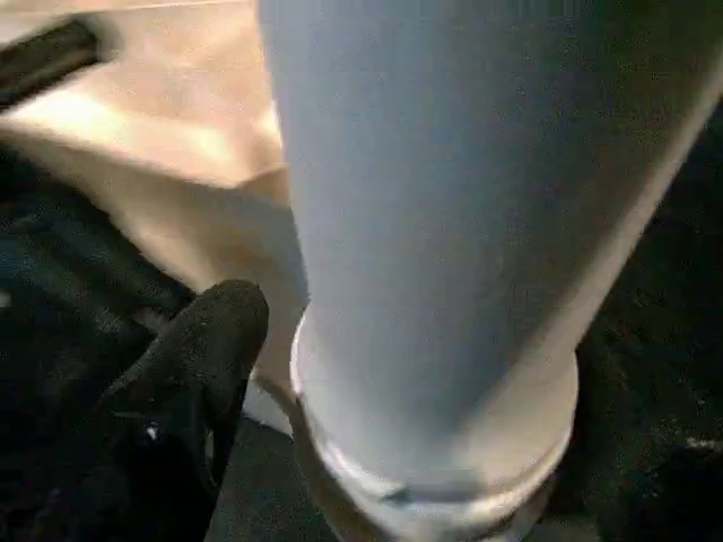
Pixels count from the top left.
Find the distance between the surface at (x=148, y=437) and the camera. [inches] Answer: Roughly 2.6 in.
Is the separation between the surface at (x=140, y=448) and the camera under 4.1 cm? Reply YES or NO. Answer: NO
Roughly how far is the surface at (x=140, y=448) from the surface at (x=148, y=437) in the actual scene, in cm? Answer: I'd say 0.2 cm.
